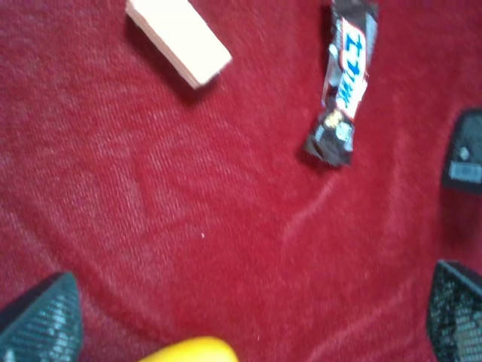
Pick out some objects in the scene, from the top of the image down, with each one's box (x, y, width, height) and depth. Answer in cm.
- chocolate bar wrapper: [305, 0, 73, 166]; 31.1 cm
- white rectangular block: [126, 0, 106, 88]; 27.5 cm

